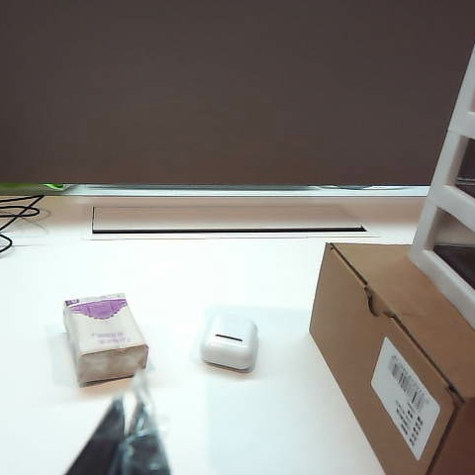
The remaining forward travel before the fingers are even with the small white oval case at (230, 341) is 7.9 in.
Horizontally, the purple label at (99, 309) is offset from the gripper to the left.
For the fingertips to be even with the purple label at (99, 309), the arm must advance 9.0 in.
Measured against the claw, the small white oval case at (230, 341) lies right.
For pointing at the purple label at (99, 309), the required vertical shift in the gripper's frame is down.
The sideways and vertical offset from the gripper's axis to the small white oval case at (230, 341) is 2.0 in right and 6.3 in down.
